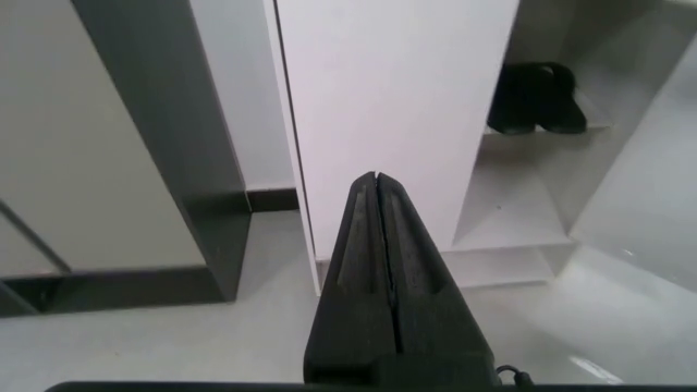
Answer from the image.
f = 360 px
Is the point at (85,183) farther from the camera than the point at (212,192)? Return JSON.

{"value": false}

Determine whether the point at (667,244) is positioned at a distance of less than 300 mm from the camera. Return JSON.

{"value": false}

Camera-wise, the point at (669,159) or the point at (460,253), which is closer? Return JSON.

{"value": "point at (669,159)"}

